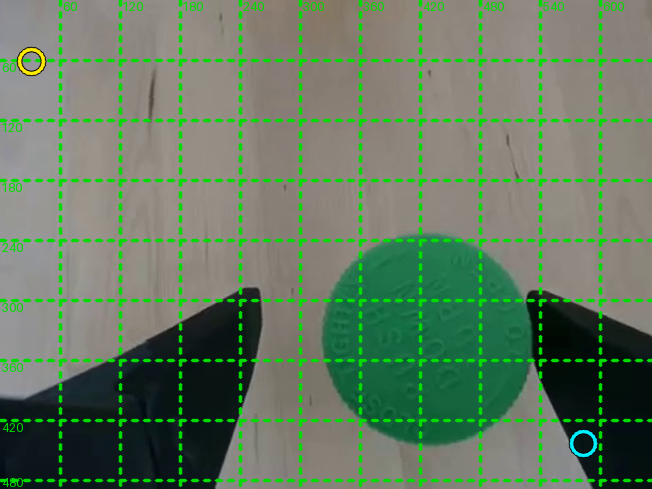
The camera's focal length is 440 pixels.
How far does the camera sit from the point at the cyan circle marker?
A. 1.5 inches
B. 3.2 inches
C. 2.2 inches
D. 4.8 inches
B. 3.2 inches
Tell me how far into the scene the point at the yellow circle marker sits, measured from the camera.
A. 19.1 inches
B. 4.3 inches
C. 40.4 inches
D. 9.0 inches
D. 9.0 inches
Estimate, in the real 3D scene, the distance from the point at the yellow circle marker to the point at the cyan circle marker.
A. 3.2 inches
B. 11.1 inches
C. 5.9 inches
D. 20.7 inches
B. 11.1 inches
